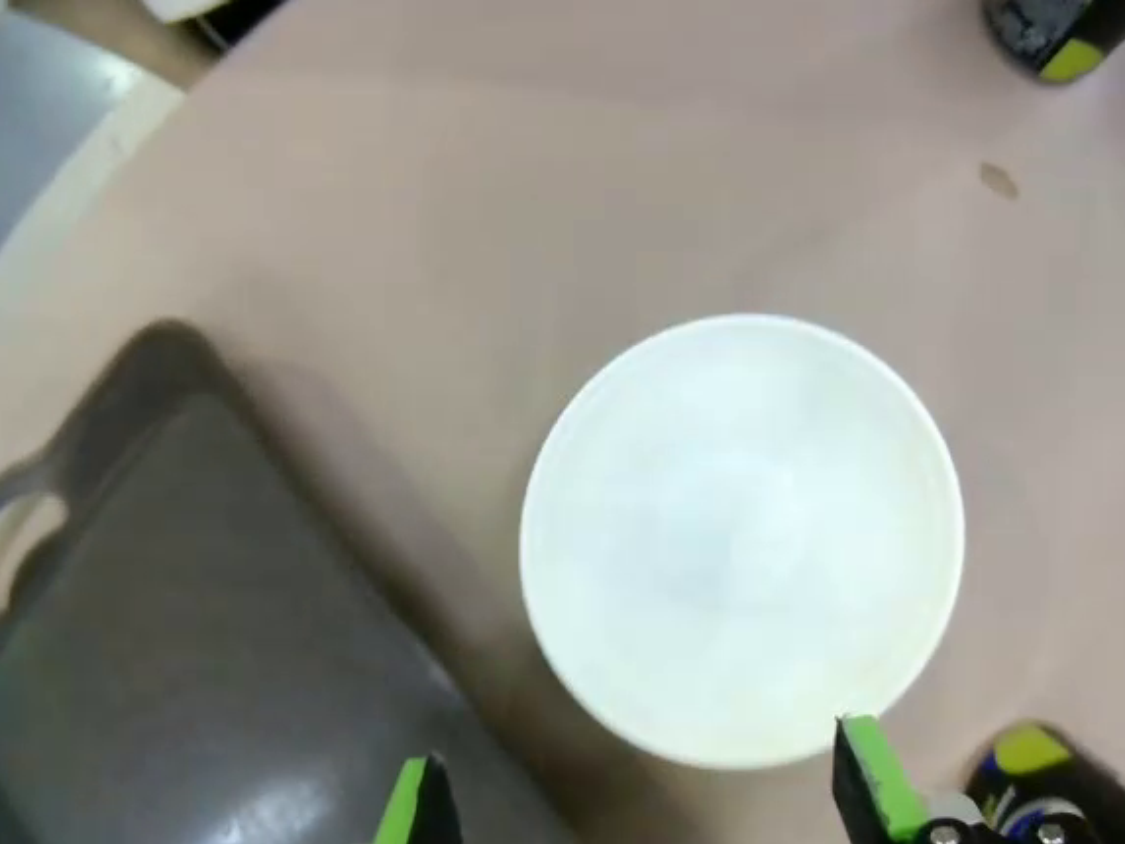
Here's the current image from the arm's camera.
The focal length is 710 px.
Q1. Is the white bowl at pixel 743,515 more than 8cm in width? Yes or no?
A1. Yes

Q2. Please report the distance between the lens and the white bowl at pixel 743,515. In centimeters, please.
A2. 21.1cm

